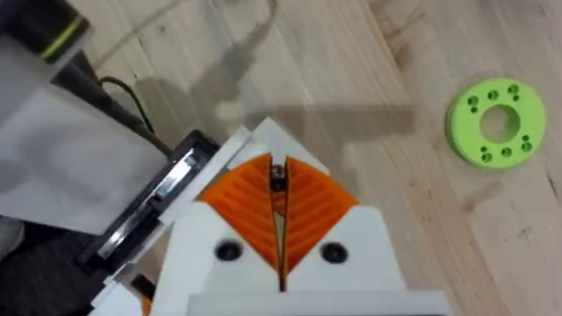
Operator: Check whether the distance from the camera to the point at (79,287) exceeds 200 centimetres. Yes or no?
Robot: No
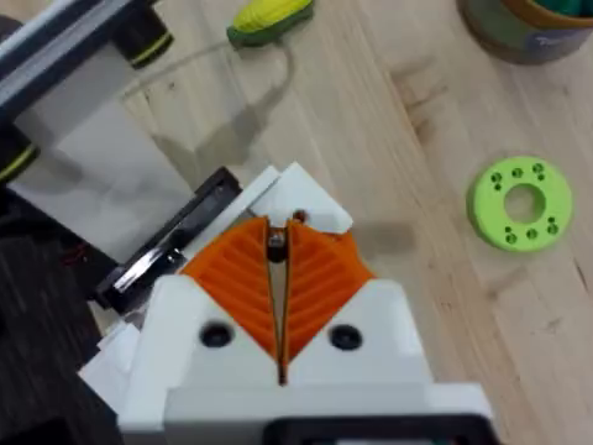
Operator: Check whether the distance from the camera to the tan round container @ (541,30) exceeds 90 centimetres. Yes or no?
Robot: No
